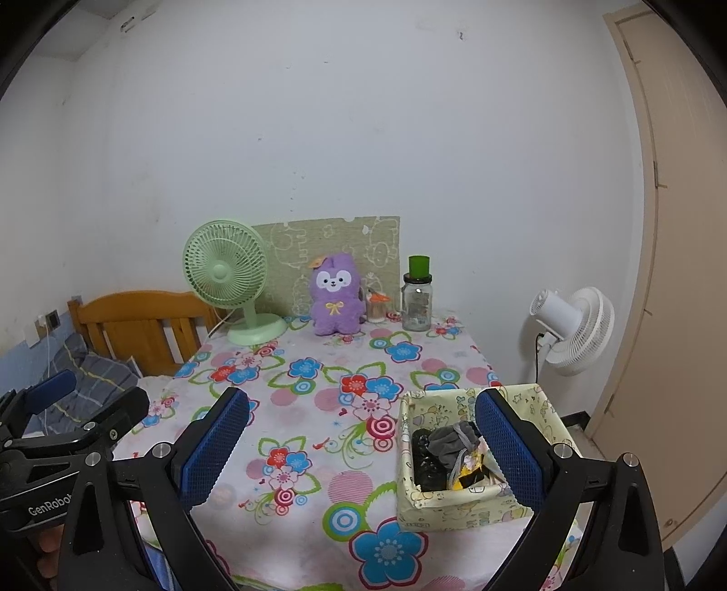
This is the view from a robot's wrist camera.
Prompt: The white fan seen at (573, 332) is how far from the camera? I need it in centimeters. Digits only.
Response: 65.8

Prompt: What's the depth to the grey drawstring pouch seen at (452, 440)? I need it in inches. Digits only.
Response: 11.4

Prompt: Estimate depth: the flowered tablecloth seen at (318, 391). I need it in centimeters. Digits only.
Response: 51.3

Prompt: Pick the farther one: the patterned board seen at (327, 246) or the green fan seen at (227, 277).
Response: patterned board

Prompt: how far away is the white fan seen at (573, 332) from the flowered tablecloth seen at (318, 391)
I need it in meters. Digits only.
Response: 0.731

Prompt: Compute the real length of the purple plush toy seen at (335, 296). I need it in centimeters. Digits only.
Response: 22.5

